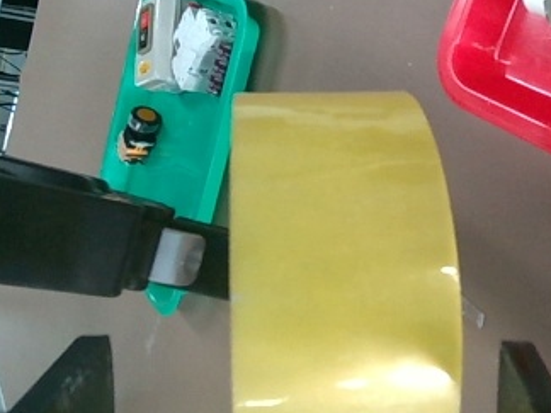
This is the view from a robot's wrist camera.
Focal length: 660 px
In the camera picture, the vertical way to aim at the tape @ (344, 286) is up.
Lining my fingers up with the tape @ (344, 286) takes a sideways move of 0.008 m to the right.
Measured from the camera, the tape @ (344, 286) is 0.115 m away.
